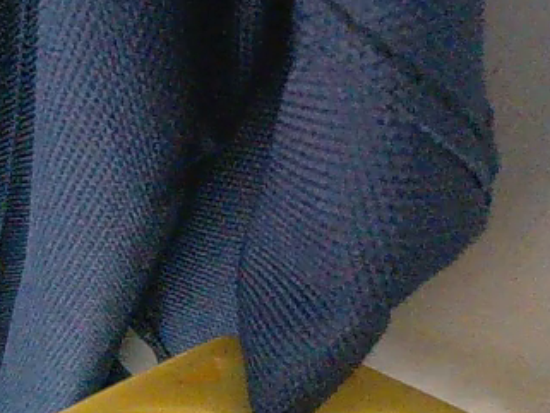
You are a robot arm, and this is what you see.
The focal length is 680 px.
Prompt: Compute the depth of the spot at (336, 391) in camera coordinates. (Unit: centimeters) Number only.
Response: 7.7

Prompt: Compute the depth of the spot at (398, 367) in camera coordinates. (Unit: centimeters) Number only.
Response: 10.5

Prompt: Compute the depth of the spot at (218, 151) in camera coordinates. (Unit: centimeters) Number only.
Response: 9.2

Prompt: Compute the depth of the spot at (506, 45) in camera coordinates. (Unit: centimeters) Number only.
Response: 7.6

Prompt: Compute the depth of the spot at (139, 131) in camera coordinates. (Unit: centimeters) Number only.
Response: 8.0

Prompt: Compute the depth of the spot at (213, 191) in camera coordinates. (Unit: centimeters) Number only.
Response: 9.6

